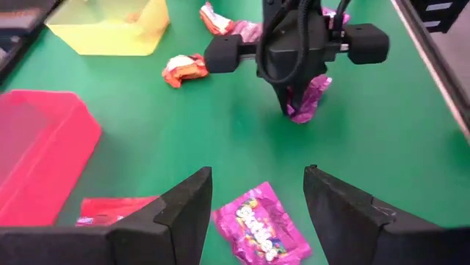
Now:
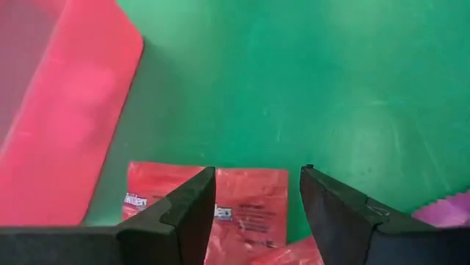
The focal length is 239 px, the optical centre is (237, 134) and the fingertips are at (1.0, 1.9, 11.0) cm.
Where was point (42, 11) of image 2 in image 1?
[39, 111]
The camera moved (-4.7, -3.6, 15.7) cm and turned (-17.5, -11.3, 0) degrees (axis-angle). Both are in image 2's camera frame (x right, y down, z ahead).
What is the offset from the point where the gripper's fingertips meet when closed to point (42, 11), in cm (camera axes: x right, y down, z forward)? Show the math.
In image 1: (39, 111)
Lens distortion: small
Without the rotation = (39, 111) rotated by (17.5, 11.3, 0) degrees = (97, 41)
Parallax in x = 97 − 42 = 55 px
Pixels from centre = 97 − 237 = -140 px
Depth = (focal length × move right − pixels from centre × move ahead) ÷ parallax = (239 × (-4.7) − (-140) × 15.7) ÷ 55 = (-1123.3 − (-2198)) ÷ 55 = 1074.7 ÷ 55 = 19.5 cm
Right of the camera ≈ -16.1 cm
Down from the camera ≈ -10.2 cm
From the fingertips = (right, down, depth) − fingertips = (-16.1, -10.2, 19.5) − (1.0, 1.9, 11.0) = (-17.1, -12.1, 8.5) cm
Between the fingers? no
